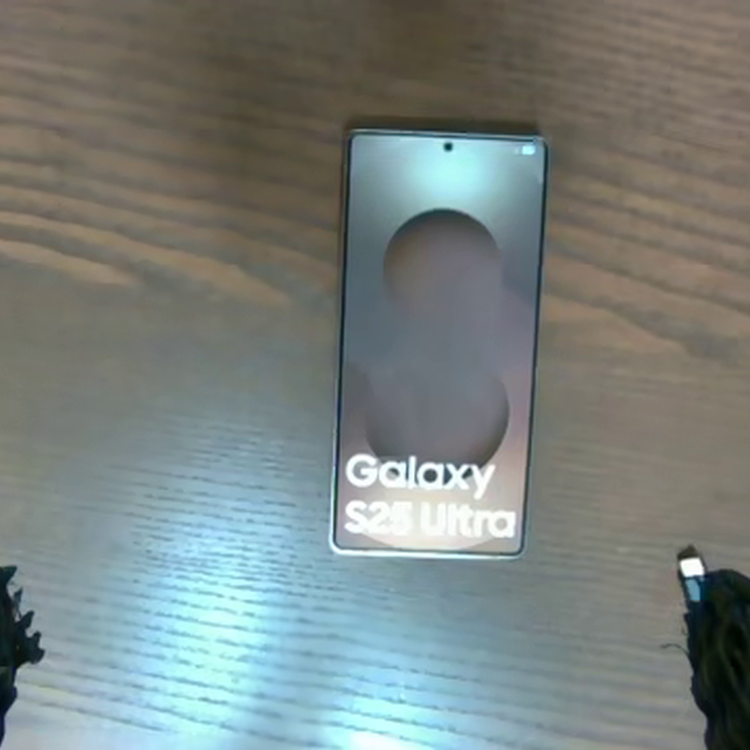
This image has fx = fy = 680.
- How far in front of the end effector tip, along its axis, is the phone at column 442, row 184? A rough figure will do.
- 187 mm
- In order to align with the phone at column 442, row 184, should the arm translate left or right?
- right
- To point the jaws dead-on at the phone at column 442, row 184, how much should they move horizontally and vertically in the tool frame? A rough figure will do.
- right: 39 mm; up: 25 mm
